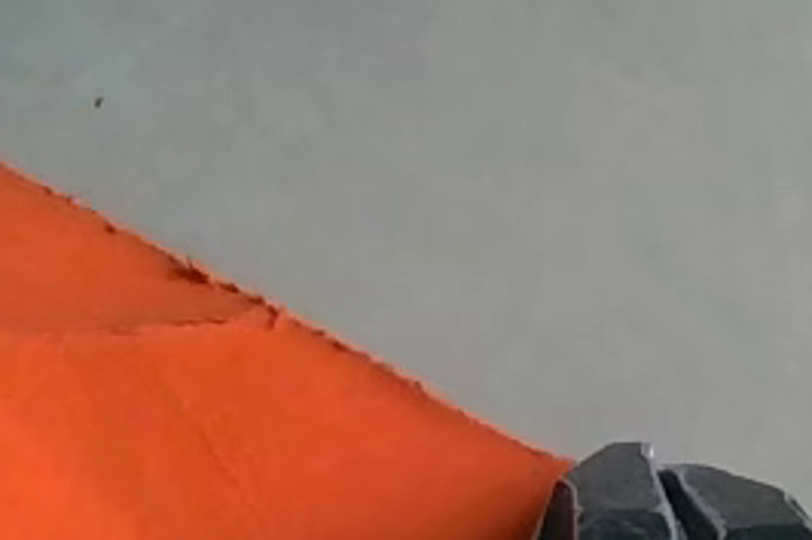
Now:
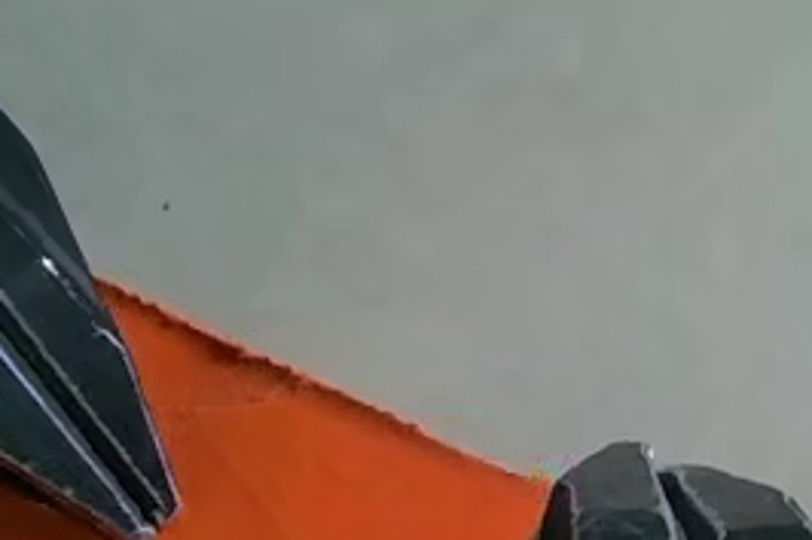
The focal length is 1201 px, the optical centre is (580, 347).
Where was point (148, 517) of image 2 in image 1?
moved
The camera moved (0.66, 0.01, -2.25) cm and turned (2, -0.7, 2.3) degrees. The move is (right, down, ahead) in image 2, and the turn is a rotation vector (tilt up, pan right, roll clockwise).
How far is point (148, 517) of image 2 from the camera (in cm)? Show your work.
Match in image 1: it moved, so can't triangulate
Estimated depth ≈ 12.3 cm
